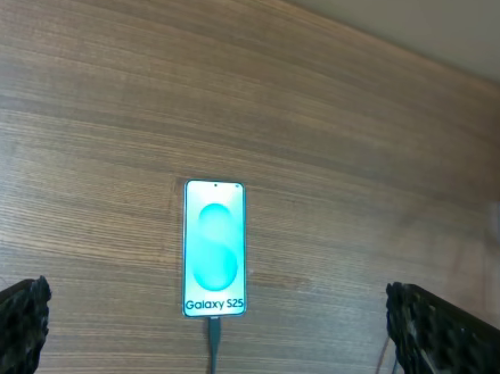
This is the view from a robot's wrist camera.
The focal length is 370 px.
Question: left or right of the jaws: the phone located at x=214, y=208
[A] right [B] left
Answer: [B]

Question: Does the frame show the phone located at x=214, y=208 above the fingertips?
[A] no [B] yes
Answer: [B]

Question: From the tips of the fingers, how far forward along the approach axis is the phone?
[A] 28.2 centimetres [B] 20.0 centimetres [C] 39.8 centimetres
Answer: [A]

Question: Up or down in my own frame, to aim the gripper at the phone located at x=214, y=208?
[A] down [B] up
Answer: [A]

